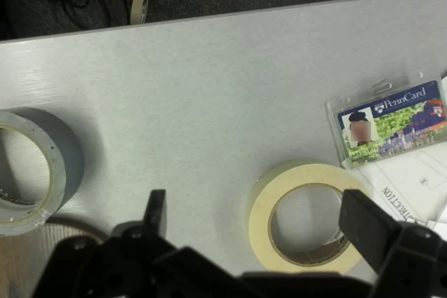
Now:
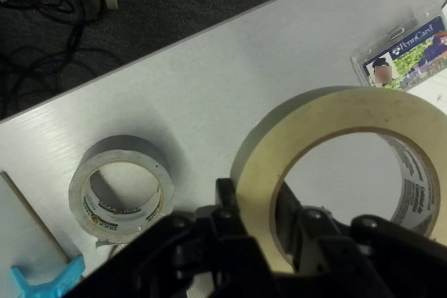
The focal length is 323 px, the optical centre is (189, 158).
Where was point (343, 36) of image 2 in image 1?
[320, 74]
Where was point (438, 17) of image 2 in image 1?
[434, 82]
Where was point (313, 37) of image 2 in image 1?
[285, 65]
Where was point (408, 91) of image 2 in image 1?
[384, 163]
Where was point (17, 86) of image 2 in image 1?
hidden
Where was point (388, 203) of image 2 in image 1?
hidden
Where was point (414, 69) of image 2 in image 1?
[397, 135]
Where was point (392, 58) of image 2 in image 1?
[373, 115]
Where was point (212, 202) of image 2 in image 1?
[125, 225]
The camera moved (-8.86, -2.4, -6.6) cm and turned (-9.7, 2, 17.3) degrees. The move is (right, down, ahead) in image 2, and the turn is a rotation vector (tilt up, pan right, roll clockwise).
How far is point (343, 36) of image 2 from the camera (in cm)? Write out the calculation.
In image 1: (320, 74)
Lens distortion: small
Without the rotation = (320, 74) rotated by (9.7, -2, -17.3) degrees = (275, -22)
Disparity in x = 275 − 343 = -68 px
Pixels from centre = 275 − 189 = 86 px
Depth = (focal length × move right − pixels from centre × move ahead) ÷ disparity = (323 × (-8.86) − 86 × (-6.6)) ÷ (-68) = (-2861.78 − (-567.6)) ÷ (-68) = -2294.18 ÷ (-68) = 33.7 cm
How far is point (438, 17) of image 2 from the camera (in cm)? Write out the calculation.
In image 1: (434, 82)
Lens distortion: small
Without the rotation = (434, 82) rotated by (9.7, -2, -17.3) degrees = (391, -49)
Disparity in y = -49 − 17 = -66 px
Pixels from centre = -49 − 158 = -207 px
Depth = (focal length × move down − pixels from centre × move ahead) ÷ disparity = (323 × (-2.4) − (-207) × (-6.6)) ÷ (-66) = (-775.2 − 1366.2) ÷ (-66) = -2141.4 ÷ (-66) = 32.4 cm
